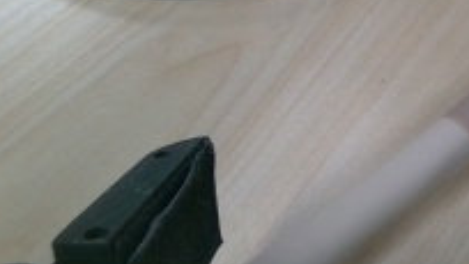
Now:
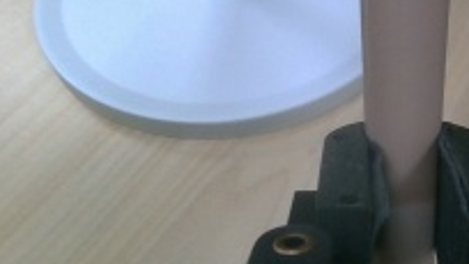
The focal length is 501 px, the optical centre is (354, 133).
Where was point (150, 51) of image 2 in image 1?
out of view
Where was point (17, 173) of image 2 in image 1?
out of view
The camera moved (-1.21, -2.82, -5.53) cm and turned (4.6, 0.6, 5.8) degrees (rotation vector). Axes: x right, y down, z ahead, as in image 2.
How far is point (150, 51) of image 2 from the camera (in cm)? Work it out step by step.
In image 1: out of view, so can't triangulate
Estimated depth ≈ 24.5 cm
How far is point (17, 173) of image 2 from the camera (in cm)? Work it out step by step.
In image 1: out of view, so can't triangulate
Estimated depth ≈ 21.8 cm
